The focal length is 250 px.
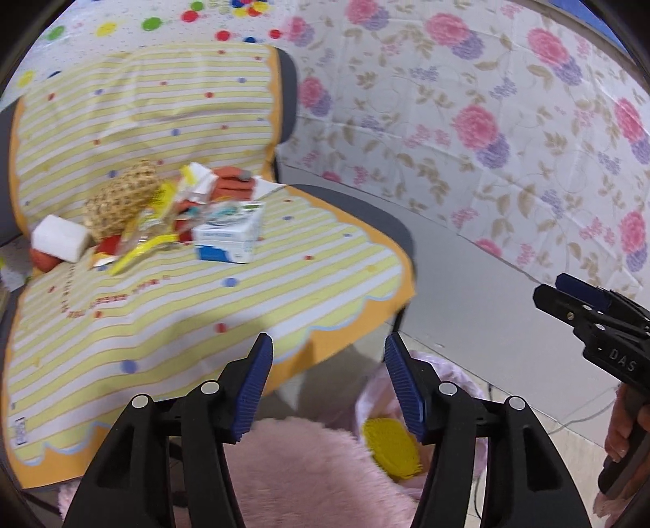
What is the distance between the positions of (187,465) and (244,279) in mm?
227

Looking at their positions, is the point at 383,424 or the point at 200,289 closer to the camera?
the point at 200,289

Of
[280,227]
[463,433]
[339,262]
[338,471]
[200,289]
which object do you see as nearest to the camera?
[463,433]

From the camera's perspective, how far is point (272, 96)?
1.384 feet

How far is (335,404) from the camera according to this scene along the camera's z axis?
2.036 ft

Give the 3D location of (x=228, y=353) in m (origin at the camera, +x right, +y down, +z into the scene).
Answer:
(-0.083, 0.064, 0.193)

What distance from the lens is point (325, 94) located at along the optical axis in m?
0.603

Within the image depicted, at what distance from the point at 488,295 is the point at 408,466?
47.9 cm

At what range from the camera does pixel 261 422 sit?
171 mm

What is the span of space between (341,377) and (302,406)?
5.70 inches

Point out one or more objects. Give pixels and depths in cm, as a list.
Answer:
- milk carton (230, 236): 25.5 cm
- chair seat (284, 280): 26.7 cm

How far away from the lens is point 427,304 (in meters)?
0.728

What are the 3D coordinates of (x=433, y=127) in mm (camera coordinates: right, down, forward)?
(255, -361, 487)

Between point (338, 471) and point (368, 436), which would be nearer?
point (338, 471)

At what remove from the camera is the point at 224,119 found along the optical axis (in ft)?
1.269

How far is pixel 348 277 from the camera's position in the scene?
286mm

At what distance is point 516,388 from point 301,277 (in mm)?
856

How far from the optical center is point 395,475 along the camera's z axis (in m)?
0.354
